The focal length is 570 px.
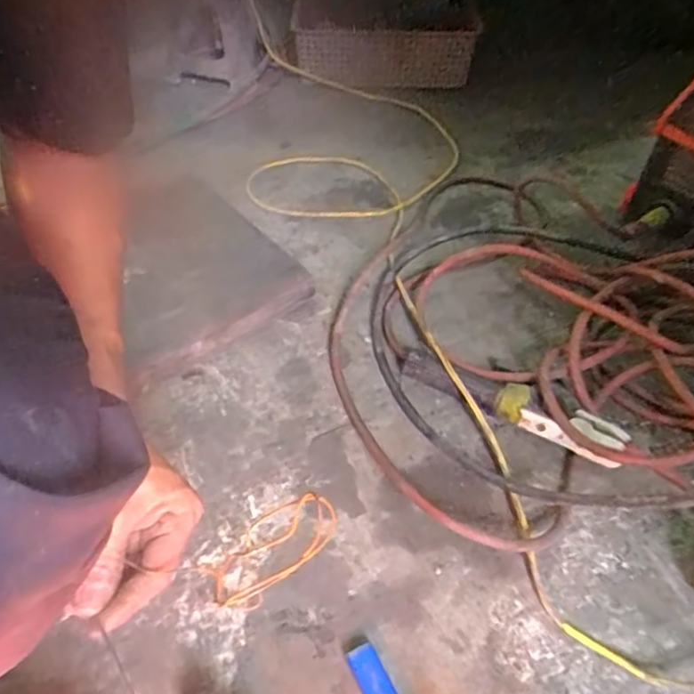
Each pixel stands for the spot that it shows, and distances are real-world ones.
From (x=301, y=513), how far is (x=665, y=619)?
12.46 inches

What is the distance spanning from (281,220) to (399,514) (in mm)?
455

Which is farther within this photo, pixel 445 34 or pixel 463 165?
pixel 445 34

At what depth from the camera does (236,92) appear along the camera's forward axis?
42.34 inches

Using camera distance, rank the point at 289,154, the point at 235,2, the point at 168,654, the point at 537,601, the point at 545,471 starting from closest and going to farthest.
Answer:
the point at 168,654, the point at 537,601, the point at 545,471, the point at 289,154, the point at 235,2

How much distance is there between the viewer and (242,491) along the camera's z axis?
20.84 inches

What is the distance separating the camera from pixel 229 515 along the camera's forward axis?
51.2 centimetres

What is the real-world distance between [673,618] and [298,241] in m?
0.590

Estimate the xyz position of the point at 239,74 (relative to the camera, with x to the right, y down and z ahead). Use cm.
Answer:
(-20.3, -51.2, 108.7)

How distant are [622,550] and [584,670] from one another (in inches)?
4.56

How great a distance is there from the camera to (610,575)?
498 millimetres

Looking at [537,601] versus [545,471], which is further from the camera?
[545,471]

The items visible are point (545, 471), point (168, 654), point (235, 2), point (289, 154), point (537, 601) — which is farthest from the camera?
point (235, 2)

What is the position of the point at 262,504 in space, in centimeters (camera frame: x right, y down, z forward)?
(-7.9, 14.7, 52.2)

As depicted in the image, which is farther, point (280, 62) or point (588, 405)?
point (280, 62)

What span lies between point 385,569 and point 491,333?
0.320 m

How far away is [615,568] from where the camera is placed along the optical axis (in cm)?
50.2

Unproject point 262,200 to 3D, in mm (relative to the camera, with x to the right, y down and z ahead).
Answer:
(-126, -218, 856)

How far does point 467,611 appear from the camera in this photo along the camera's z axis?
46.8 centimetres

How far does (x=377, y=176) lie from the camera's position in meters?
0.880

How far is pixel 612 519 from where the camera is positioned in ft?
1.741

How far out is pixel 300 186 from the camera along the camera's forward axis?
0.881 metres

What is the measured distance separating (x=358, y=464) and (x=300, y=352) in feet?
0.536
